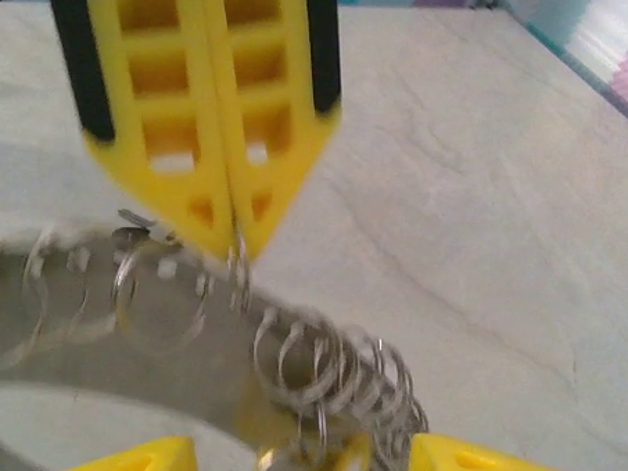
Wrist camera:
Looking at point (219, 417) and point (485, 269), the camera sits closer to point (219, 417).
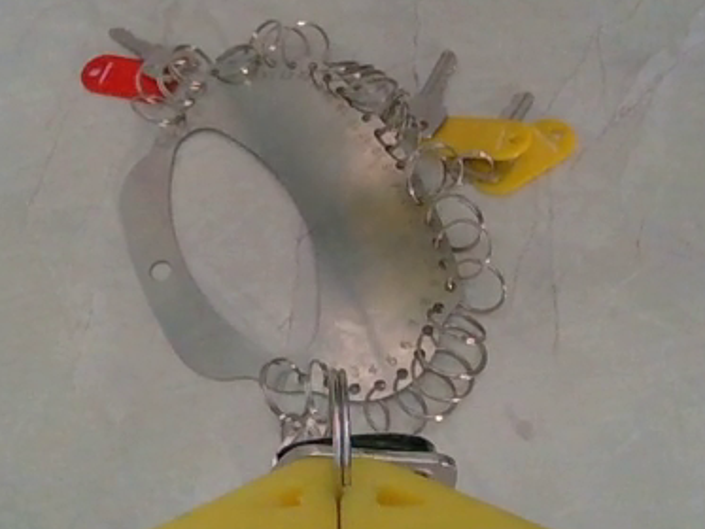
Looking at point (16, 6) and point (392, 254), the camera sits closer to point (392, 254).
